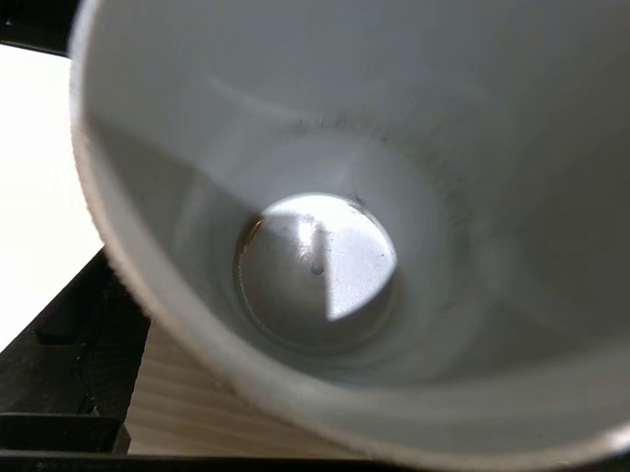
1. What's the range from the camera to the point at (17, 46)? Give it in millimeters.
approximately 177 millimeters
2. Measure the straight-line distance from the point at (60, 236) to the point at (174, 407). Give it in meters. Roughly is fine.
approximately 0.08 meters
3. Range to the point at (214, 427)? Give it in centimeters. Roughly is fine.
approximately 14 centimeters
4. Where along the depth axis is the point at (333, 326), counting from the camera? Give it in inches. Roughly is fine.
approximately 6 inches
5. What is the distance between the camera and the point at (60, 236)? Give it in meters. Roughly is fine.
approximately 0.15 meters
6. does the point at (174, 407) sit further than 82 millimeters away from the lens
yep
